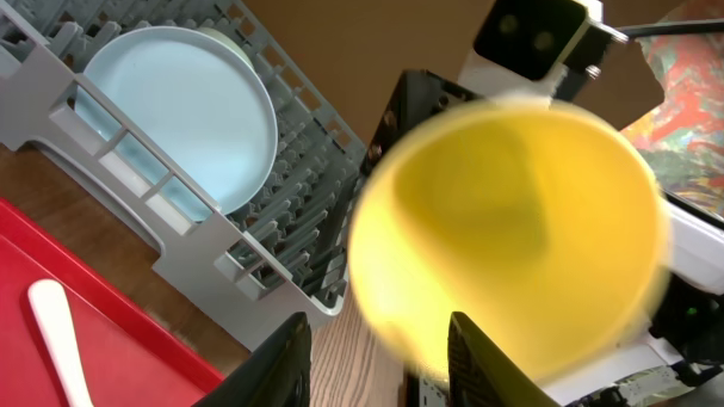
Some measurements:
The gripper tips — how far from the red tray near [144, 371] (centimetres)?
31.9 centimetres

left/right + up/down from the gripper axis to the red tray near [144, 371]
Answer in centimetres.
19.7 centimetres left and 20.1 centimetres down

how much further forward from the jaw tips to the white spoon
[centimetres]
15.1 centimetres

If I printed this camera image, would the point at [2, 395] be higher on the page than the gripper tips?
no

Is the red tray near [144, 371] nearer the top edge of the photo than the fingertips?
no

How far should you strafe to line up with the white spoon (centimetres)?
24.9 centimetres left

